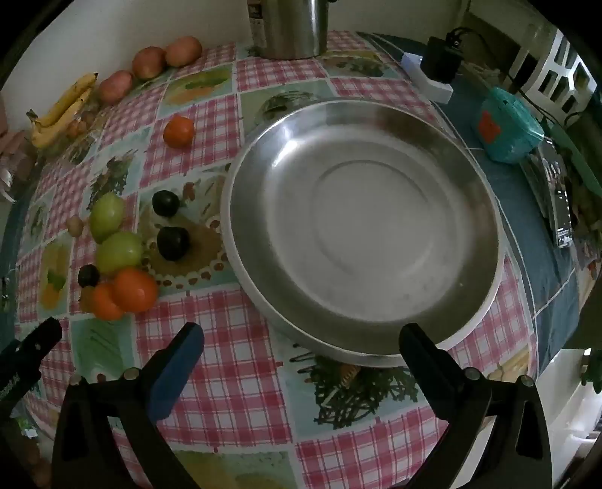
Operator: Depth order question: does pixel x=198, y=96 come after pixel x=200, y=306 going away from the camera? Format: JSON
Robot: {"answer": true}
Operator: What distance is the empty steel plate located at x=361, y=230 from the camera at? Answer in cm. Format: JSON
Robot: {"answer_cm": 18.0}
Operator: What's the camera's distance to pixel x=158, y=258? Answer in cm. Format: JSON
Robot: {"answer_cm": 17.8}
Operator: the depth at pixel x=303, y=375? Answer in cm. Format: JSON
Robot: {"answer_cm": 14.7}
